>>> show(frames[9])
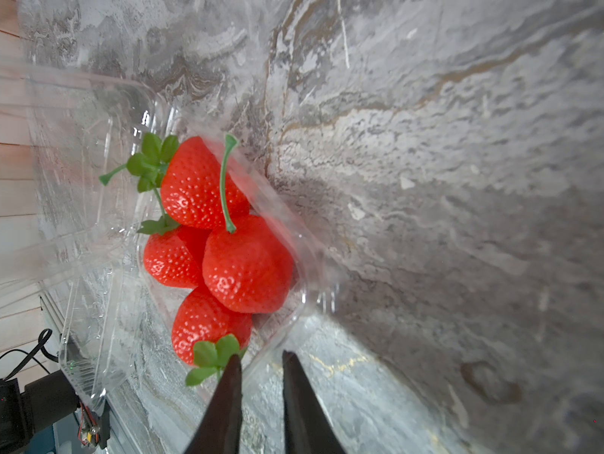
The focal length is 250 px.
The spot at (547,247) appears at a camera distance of 7.9 centimetres.
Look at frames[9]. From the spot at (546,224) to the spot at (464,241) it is 1.8 centimetres.
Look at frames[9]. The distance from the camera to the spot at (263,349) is 13.8 centimetres.
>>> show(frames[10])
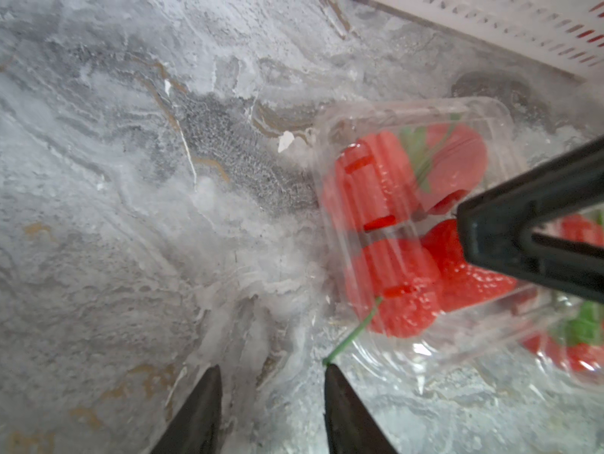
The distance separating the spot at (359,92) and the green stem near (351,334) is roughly 12.6 centimetres.
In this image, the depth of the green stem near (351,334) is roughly 12.5 centimetres.
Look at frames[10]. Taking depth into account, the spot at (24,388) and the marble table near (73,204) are 6.5 centimetres apart.
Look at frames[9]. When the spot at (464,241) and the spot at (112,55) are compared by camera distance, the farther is the spot at (112,55).
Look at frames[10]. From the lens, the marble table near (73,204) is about 9.3 centimetres away.
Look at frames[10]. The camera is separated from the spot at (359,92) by 15.6 centimetres.
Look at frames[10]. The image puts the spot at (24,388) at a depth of 7.8 centimetres.
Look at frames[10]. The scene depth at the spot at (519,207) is 7.6 centimetres.
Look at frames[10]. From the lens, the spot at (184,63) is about 12.1 centimetres away.
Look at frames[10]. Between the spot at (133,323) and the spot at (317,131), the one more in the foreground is the spot at (133,323).
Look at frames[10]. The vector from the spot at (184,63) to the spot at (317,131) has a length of 7.4 centimetres.
